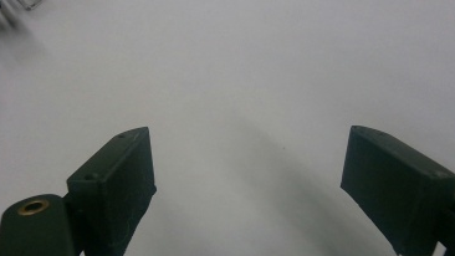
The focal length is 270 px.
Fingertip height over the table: 0.035 meters
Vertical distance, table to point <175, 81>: 0.000 meters
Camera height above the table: 0.139 meters
